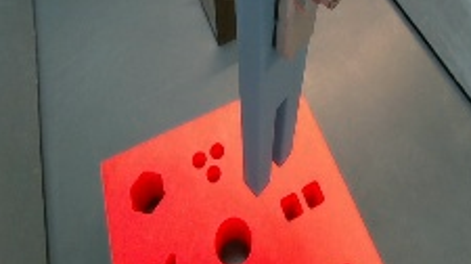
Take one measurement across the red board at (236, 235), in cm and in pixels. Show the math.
Actual size ~ 23.5 cm
Edge pixels: (111, 250), (360, 221)
Size in the image = sqrt((360 - 111)**2 + (250 - 221)**2) = 251 px
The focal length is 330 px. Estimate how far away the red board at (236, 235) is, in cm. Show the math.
Distance from the camera = focal length * actual size / size in the image = 330 * 23.5 / 251 = 30.9 cm
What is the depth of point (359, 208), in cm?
37.3
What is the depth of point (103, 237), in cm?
35.3
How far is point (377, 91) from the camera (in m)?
0.45
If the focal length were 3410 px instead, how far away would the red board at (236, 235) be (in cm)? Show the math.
Distance from the camera = focal length * actual size / size in the image = 3410 * 23.5 / 251 = 319.3 cm
